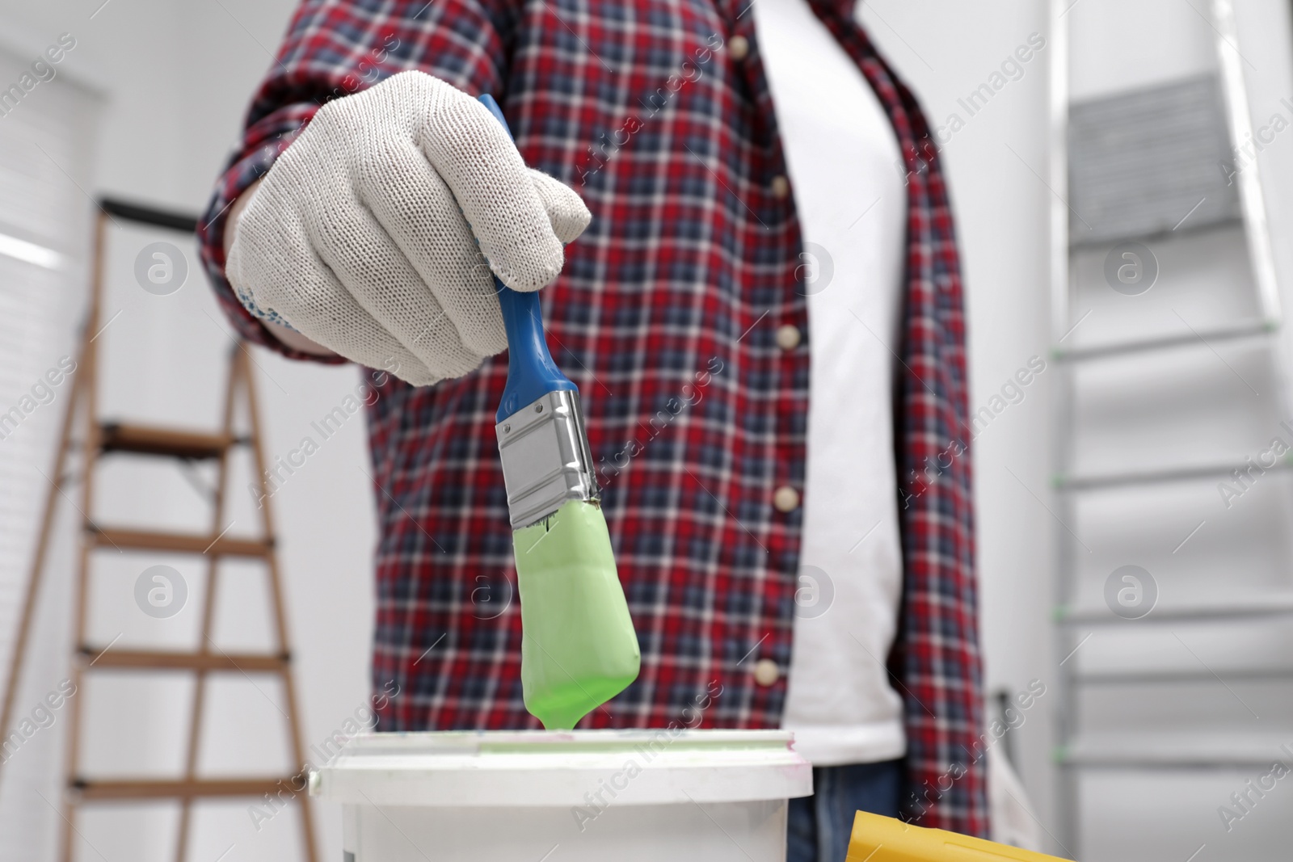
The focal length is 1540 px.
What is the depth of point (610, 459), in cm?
68.5
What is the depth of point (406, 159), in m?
0.483
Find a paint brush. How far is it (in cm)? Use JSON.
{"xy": [558, 530], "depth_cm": 48.0}
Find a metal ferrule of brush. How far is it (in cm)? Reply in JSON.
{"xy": [545, 458], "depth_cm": 47.8}
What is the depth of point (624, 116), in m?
0.726
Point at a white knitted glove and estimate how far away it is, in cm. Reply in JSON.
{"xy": [401, 229], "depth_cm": 49.3}
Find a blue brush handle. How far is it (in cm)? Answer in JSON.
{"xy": [524, 336], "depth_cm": 49.3}
